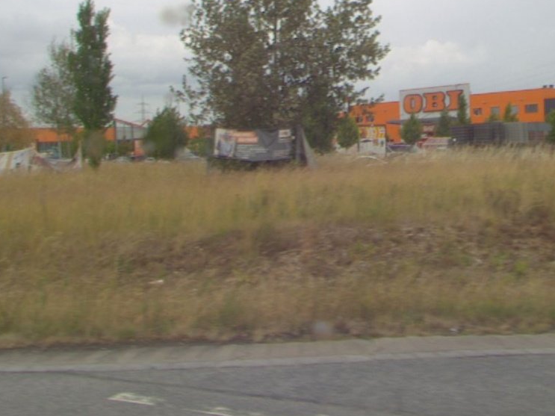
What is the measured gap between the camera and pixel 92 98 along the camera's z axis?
2826 centimetres

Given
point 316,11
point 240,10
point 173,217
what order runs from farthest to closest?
point 240,10 → point 316,11 → point 173,217

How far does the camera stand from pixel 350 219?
10.7 metres

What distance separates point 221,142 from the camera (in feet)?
78.4

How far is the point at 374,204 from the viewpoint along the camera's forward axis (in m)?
11.3

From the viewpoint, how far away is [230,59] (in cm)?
2231

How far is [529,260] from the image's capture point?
9969 millimetres

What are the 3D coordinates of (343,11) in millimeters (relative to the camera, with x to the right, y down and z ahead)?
(2009, -5724, 21886)

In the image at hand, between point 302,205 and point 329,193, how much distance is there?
0.54 metres

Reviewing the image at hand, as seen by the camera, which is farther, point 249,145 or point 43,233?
point 249,145

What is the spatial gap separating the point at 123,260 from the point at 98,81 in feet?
64.0

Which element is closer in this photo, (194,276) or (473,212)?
(194,276)

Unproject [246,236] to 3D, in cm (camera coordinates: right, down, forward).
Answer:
(-41, 37, 1039)

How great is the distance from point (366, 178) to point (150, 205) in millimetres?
3742

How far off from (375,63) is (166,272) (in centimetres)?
1667

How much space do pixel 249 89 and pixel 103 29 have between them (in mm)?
9401

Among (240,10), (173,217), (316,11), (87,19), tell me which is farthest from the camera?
(87,19)

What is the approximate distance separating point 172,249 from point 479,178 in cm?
549

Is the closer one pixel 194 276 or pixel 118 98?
pixel 194 276

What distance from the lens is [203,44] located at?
22.8 metres

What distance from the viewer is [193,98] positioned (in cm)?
2397

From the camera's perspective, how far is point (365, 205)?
11597 mm

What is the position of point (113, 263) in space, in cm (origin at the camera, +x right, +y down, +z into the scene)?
(-214, 69, 1006)
